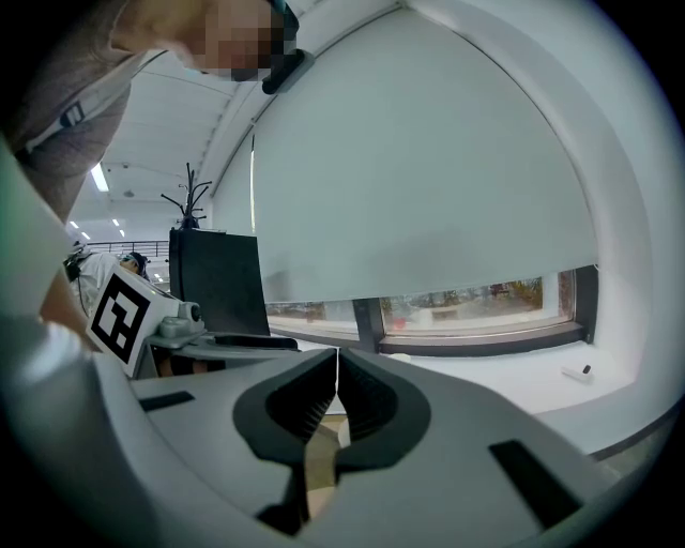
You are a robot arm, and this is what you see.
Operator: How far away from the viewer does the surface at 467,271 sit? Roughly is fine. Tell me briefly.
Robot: 16 inches from the camera.
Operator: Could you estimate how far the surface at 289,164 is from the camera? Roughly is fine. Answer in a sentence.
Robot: I'd say 34 inches.
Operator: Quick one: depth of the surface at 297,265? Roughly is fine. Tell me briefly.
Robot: Around 34 inches.
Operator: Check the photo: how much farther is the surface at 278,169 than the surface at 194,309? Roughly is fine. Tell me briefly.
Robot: 31 inches.
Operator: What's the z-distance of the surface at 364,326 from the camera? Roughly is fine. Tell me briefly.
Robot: Maybe 28 inches.
